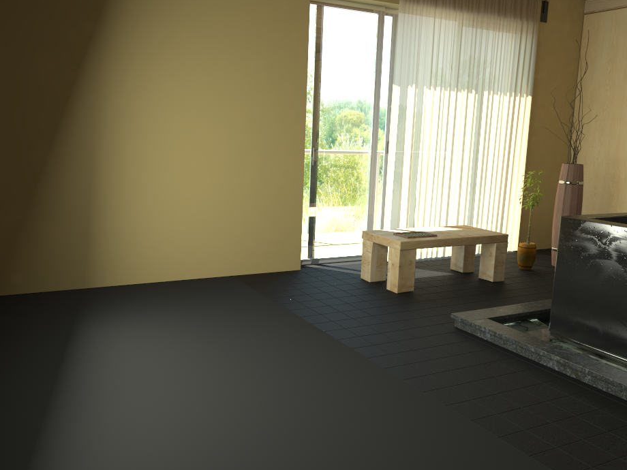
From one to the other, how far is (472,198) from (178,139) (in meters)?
3.02

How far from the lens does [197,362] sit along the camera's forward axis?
3.10 meters

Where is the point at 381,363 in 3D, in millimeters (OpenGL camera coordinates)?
(358, -673, -3183)

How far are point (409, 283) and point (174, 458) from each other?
2772mm

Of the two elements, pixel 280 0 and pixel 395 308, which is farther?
pixel 280 0

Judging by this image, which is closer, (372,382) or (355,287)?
(372,382)

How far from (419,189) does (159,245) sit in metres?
2.49

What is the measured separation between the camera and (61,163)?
416cm

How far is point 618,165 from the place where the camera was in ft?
20.2

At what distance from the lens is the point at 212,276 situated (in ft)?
15.9

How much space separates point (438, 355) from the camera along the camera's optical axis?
3.34 m

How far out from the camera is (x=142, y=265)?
4.56m

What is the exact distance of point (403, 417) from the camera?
2.59 meters

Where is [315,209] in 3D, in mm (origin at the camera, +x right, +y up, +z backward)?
(15, 229, -5413)

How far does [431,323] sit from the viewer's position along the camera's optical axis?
3887 mm

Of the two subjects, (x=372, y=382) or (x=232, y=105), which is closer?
(x=372, y=382)

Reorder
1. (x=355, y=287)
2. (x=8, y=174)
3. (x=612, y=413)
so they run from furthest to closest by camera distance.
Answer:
1. (x=355, y=287)
2. (x=8, y=174)
3. (x=612, y=413)

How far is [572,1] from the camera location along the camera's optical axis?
630 centimetres

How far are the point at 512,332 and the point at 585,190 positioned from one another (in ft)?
11.8

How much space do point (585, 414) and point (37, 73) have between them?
12.5 feet

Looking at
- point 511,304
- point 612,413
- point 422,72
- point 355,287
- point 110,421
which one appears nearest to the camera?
point 110,421

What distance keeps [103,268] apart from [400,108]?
9.49ft

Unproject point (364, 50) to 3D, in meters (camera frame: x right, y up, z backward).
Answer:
(0.46, 1.65, -5.39)
